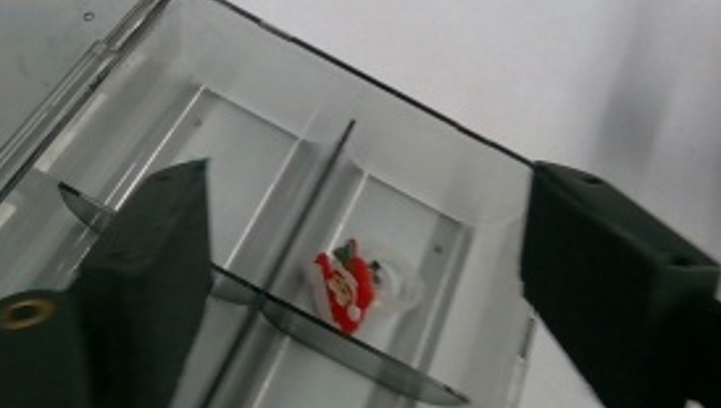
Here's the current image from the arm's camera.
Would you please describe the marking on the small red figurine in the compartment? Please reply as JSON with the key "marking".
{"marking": "a small face"}
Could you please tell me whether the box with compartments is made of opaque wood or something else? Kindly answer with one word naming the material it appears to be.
Plastic
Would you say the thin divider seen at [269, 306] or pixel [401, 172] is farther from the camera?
pixel [401, 172]
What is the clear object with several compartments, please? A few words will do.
A clear plastic divided box
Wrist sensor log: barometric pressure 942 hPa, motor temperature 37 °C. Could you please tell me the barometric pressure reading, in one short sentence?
The barometric pressure reading is 942 hPa.
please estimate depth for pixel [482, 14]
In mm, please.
246
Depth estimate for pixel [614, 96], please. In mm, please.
248
